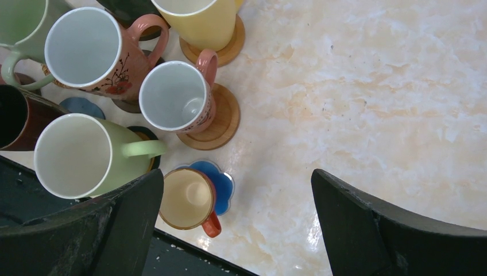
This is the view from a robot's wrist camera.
How far must the end effector move forward until its tips are level with the blue scalloped coaster @ <222, 180>?
=> 8.5 cm
What is the projected distance from the fingertips to the wooden coaster @ <207, 140> along the approach direction?
=> 12.5 cm
So if I just push forward from here, do I pass within 3 cm of the yellow cup?
=> no
Identify whether the blue scalloped coaster @ <222, 180> is left or right of the gripper in the image.
=> left
Quick one: lateral offset from the jaws to the wooden coaster @ <207, 140>?
=> 4.3 cm to the left
